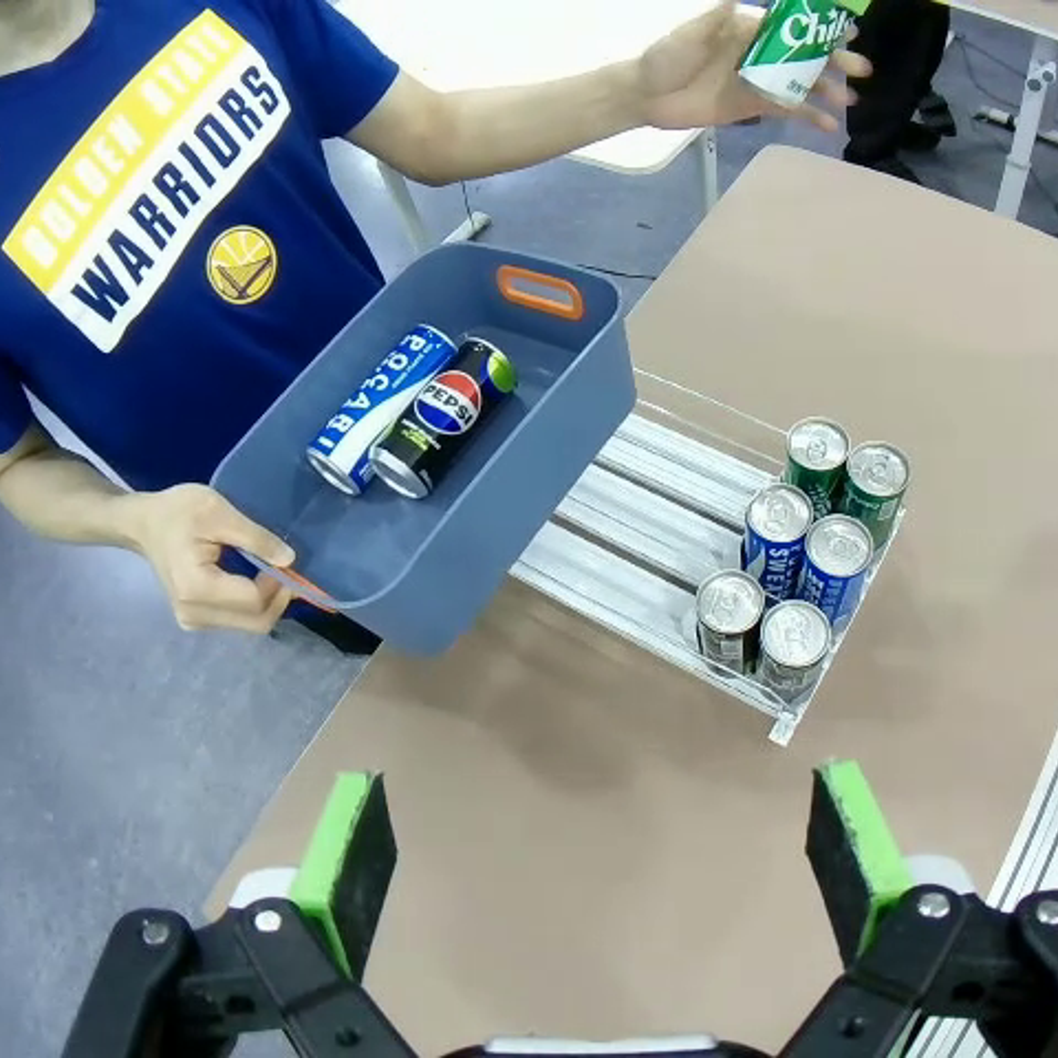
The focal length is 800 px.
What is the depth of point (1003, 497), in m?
0.727
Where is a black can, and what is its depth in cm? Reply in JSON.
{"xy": [459, 397], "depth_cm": 57.1}
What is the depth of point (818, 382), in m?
0.818
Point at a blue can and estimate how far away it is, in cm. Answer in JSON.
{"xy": [426, 351], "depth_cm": 59.1}
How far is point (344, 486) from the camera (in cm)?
58.7
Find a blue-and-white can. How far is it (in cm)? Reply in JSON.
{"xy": [836, 545], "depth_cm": 57.6}
